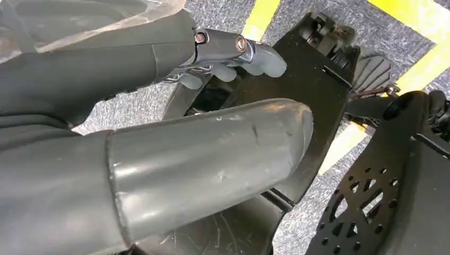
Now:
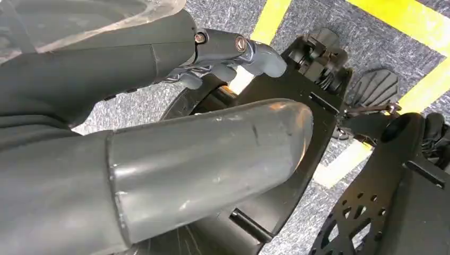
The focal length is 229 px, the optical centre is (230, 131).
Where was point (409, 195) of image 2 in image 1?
[420, 165]
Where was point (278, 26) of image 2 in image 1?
[274, 11]
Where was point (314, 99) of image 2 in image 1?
[327, 72]
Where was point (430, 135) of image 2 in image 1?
[434, 110]
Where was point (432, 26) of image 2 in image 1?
[424, 13]
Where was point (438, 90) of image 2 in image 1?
[427, 76]
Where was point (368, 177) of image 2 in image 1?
[374, 152]
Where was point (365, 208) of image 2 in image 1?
[374, 181]
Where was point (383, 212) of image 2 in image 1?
[395, 182]
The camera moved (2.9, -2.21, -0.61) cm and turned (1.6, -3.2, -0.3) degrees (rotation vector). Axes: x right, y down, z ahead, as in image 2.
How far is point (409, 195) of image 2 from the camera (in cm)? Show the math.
In image 1: (420, 165)
Lens distortion: small
With the camera's turn undone = (420, 165) rotated by (-1.6, 3.2, 0.3) degrees = (443, 175)
Disparity in x = 443 − 409 = 34 px
Pixels from centre = 443 − 230 = 213 px
Depth = (focal length × move right − pixels from centre × move ahead) ÷ disparity = (229 × 2.9 − 213 × (-0.61)) ÷ 34 = (664.1 − (-129.93)) ÷ 34 = 794.03 ÷ 34 = 23.4 cm
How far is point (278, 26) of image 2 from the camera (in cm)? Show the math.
In image 1: (274, 11)
Lens distortion: small
With the camera's turn undone = (274, 11) rotated by (-1.6, 3.2, 0.3) degrees = (287, 18)
Disparity in x = 287 − 278 = 9 px, too small to triangulate
Depth by eye ≈ 73.5 cm
